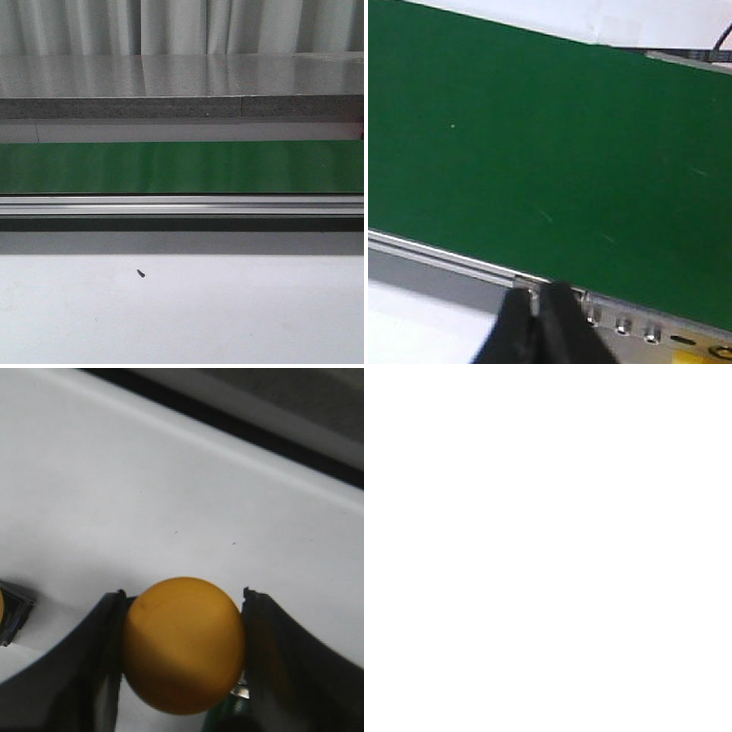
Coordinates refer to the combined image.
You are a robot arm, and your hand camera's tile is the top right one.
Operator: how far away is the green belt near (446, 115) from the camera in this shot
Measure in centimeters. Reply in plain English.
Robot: The green belt near (446, 115) has a depth from the camera of 33.9 cm.
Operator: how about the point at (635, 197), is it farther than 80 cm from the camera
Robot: no
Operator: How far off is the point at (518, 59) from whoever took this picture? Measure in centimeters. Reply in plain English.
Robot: The camera sees the point at (518, 59) at a depth of 36.0 cm.
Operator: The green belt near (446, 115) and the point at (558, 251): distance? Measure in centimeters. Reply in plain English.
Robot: As the crow flies, the green belt near (446, 115) to the point at (558, 251) is 9.9 cm.
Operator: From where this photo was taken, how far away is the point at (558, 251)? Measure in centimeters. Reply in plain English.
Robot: Seen from the camera, the point at (558, 251) lies at a depth of 30.2 cm.
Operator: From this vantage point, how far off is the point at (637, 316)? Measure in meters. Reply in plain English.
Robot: From the viewpoint of this photo, the point at (637, 316) is 0.288 m away.
